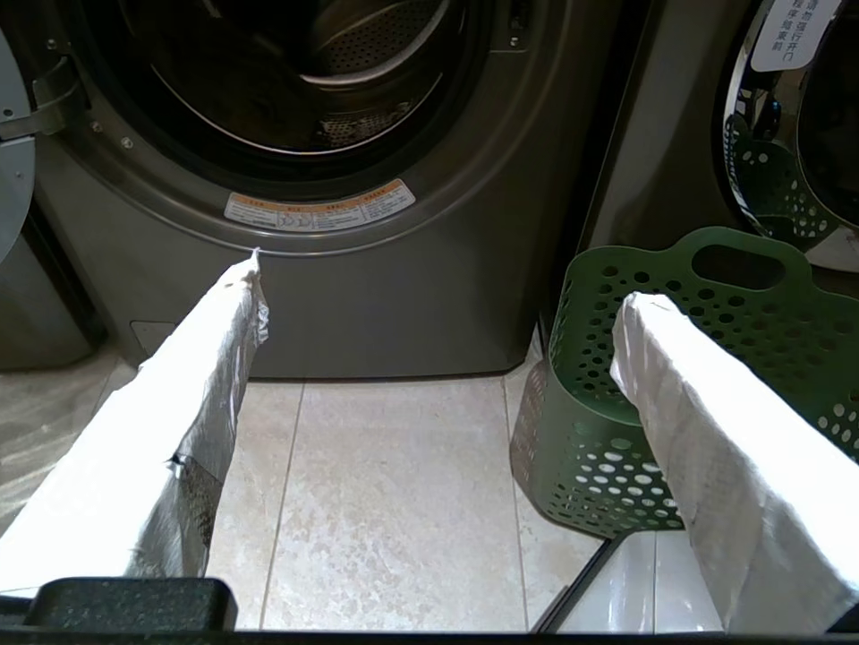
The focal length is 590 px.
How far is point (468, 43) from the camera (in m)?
0.61
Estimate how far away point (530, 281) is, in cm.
83.3
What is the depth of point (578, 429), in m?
0.62
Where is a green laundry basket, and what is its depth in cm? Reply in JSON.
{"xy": [827, 348], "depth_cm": 71.7}
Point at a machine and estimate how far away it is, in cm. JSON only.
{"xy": [305, 119], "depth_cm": 106.7}
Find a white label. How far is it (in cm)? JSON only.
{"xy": [345, 213], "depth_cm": 75.7}
